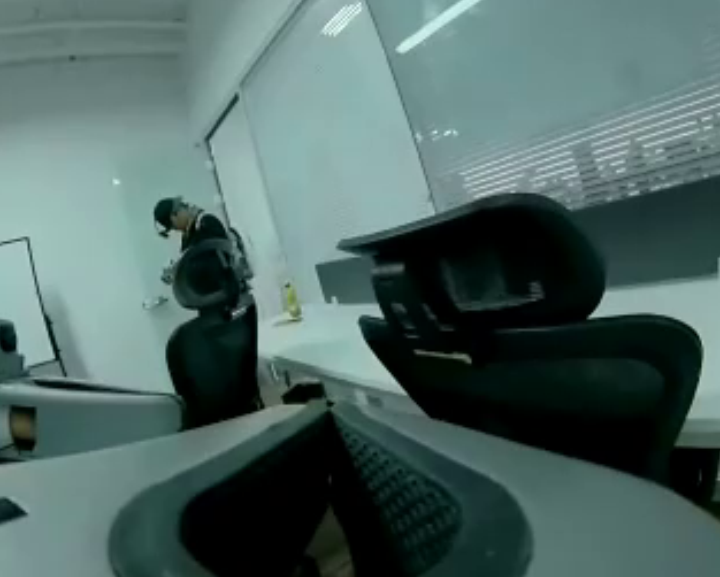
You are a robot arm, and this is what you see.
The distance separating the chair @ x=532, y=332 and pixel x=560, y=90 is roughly 0.89 m.
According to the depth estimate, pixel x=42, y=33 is 1.74 m from the camera.
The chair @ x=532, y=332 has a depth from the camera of 0.34 m.
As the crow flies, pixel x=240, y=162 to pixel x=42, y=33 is 2.21 m.
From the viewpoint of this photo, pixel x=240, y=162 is 2.44 m away.
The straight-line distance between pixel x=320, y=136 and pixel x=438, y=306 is 1.54 m.
